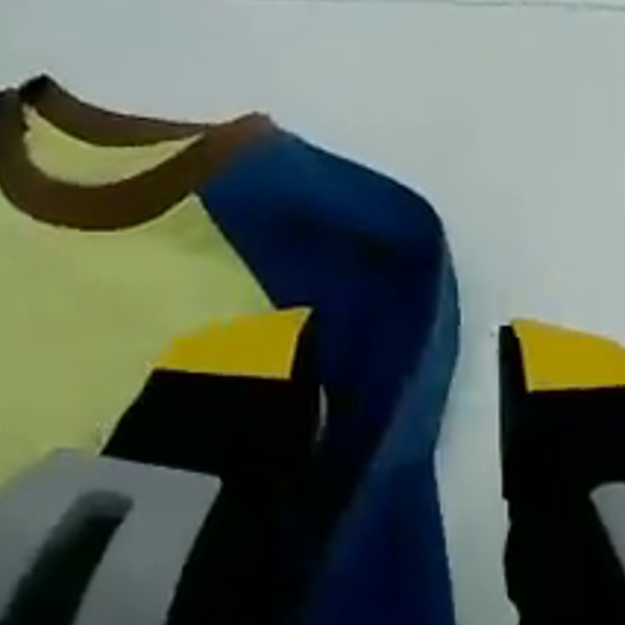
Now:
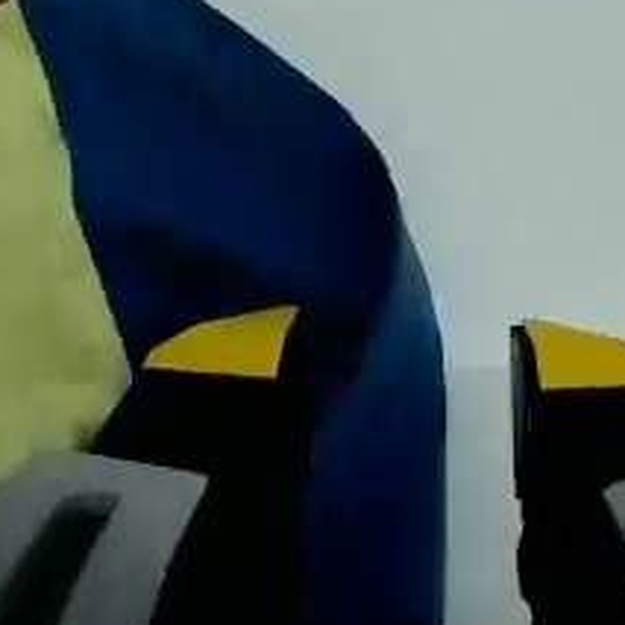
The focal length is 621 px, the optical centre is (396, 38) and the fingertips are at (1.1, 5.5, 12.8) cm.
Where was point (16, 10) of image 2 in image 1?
[200, 210]
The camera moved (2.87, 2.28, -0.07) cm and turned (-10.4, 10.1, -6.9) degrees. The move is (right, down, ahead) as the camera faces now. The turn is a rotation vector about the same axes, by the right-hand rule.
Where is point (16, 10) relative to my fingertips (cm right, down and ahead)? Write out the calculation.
Same point in image 1: (200, 210)
Lens distortion: too large to triangulate
Depth by eye ≈ 18.4 cm
Right of the camera ≈ -13.1 cm
Down from the camera ≈ -1.0 cm
Offset = (right, down, depth) - fingertips = (-13.1, -1.0, 18.4) - (1.1, 5.5, 12.8) = (-14.2, -6.5, 5.6) cm
Between the fingers? no
